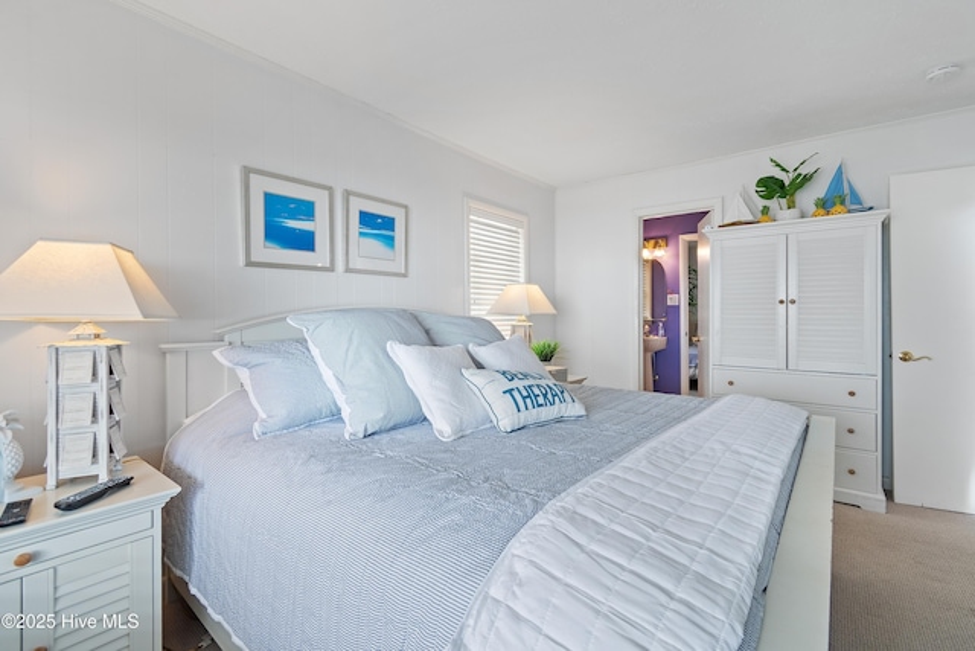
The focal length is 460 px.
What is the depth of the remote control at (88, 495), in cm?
125.9
